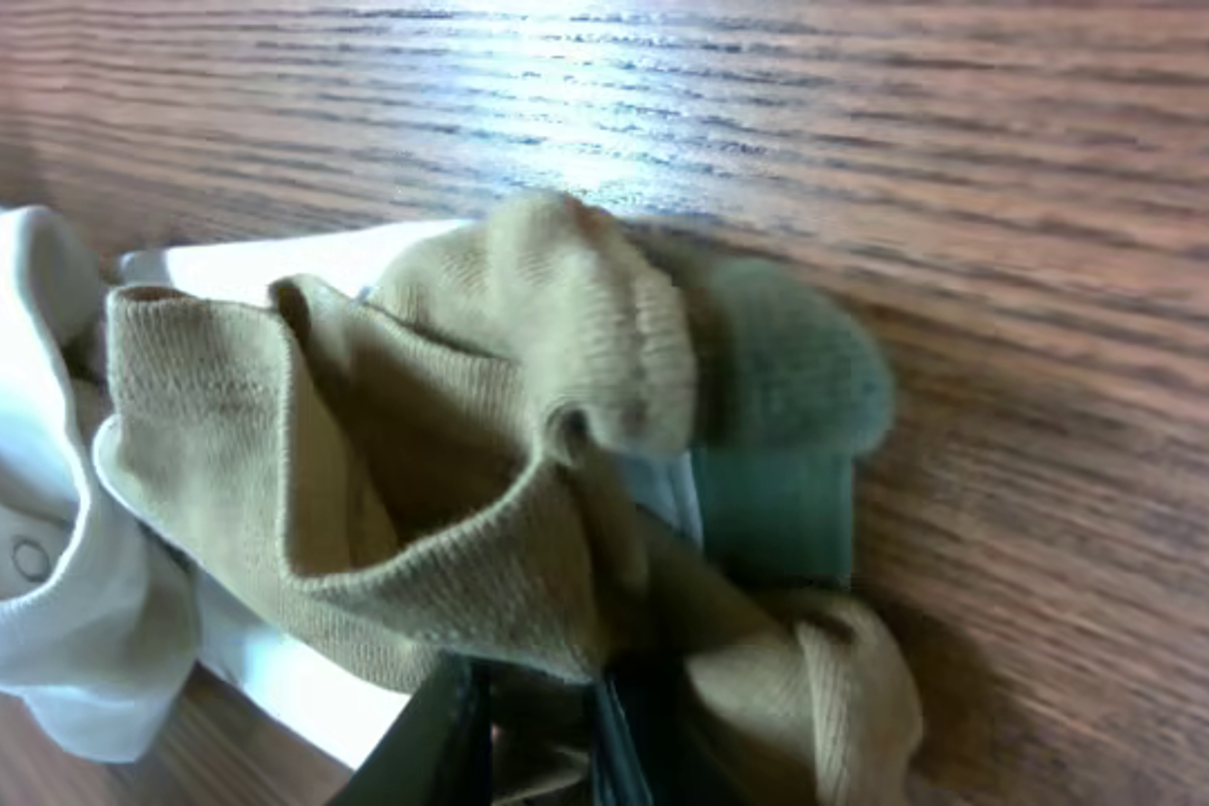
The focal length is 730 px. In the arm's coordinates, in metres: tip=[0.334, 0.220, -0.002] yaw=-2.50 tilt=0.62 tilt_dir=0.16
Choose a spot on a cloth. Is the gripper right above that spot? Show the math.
Cloth: at (43, 603)
Where the gripper would land: (556, 667)
Offset right in the image ≈ -0.087 m
Offset up in the image ≈ -0.005 m (measured parallel to the ground, though from here the point appears above the landing spot)
Image right, in the arm's axes = (cos(yaw), sin(yaw)) = (cos(-2.50), sin(-2.50)) = (-0.801, -0.598)
Image up, in the arm's axes = (-sin(yaw), cos(yaw)) = (0.598, -0.801)
Move = offset right × image right + offset up × image up = -0.087 × (-0.801, -0.598) + (-0.005) × (0.598, -0.801) = (0.067, 0.056) m
Goal = tip + move = (0.334, 0.220) + (0.067, 0.056) = (0.401, 0.276) m
Distance to move = √(0.067² + 0.056²) = 0.087 m
Lined up (within 0.02 m)? 0.087 ≥ 0.02, so no
